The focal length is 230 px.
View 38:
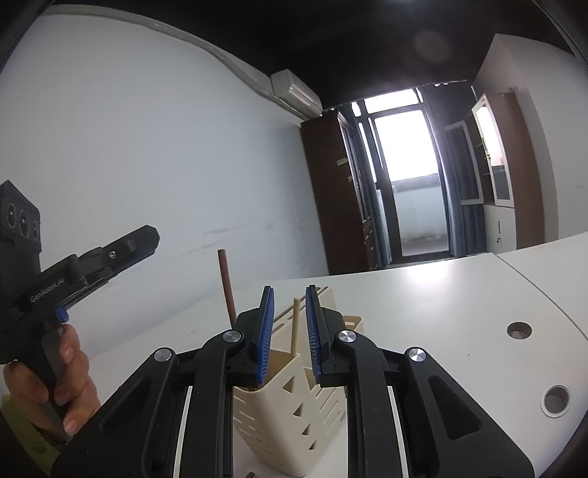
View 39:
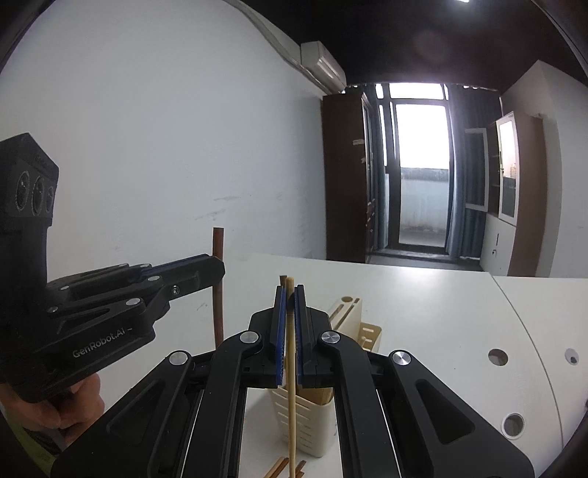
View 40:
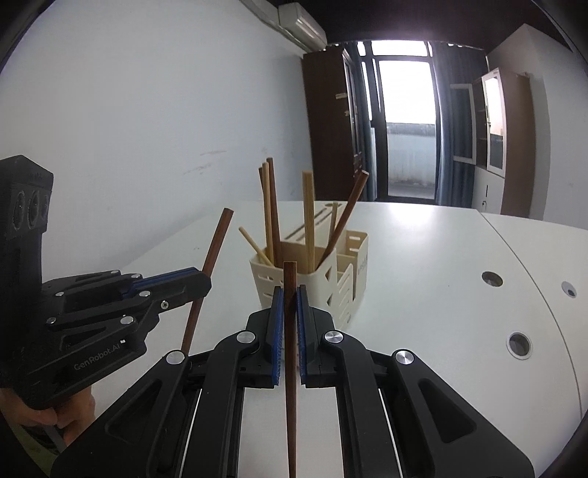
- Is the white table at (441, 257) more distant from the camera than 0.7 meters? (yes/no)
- no
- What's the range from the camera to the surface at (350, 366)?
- Maybe 0.06 meters.
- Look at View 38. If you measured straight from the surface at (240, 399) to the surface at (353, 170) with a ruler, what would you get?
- It's about 2.13 meters.
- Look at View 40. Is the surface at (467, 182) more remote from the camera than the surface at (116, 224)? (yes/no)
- yes
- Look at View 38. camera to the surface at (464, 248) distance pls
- It's 2.21 meters away.
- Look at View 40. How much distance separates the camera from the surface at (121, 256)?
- It's about 0.61 meters away.
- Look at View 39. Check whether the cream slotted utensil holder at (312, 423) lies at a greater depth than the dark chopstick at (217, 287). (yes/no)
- yes
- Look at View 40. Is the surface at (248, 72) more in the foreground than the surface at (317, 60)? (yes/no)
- yes
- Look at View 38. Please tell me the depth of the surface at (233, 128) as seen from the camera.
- The camera is 1.24 meters from the surface at (233, 128).
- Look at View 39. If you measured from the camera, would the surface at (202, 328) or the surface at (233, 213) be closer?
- Going with the surface at (202, 328).
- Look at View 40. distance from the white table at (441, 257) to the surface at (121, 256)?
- Looks like 0.94 meters.
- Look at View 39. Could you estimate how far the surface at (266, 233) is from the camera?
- 1.35 meters from the camera.
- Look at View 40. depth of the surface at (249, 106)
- Estimated at 1.17 meters.
